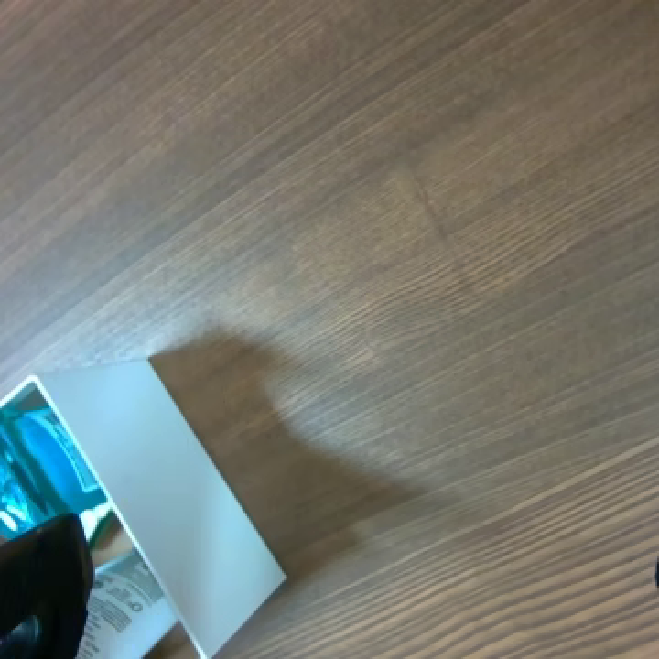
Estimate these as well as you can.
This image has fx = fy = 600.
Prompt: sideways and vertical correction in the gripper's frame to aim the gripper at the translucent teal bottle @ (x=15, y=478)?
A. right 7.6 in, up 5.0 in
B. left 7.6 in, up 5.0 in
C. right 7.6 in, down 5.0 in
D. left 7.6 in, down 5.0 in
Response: D

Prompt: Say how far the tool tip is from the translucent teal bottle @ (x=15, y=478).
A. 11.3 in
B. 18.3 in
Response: A

